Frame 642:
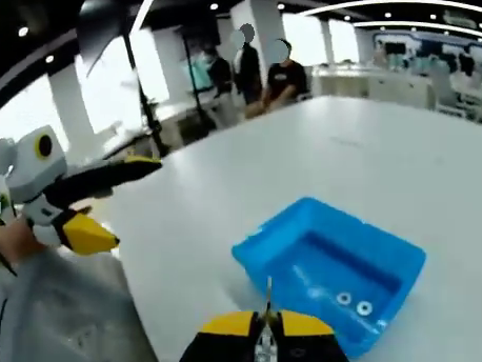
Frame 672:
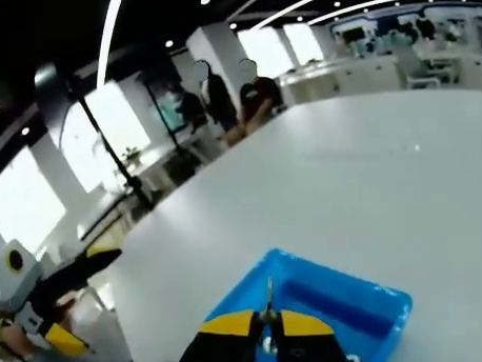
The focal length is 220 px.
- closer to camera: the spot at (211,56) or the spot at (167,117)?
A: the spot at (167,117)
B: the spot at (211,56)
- A
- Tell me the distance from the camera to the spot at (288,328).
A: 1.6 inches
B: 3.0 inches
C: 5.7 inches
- B
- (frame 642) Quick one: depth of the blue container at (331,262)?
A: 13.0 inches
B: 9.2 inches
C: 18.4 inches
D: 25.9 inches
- B
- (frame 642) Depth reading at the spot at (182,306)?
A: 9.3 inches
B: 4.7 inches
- A
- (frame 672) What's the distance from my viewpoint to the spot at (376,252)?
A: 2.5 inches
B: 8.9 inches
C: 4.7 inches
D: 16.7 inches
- B
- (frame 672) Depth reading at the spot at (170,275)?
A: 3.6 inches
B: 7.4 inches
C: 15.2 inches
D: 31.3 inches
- C
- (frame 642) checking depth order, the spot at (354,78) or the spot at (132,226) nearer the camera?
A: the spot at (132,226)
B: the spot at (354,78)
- A
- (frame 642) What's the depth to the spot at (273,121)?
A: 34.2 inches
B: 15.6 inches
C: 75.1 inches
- A
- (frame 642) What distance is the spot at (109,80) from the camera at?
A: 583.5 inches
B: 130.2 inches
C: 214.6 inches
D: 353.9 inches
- B
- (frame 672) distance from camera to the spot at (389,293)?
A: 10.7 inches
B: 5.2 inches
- B
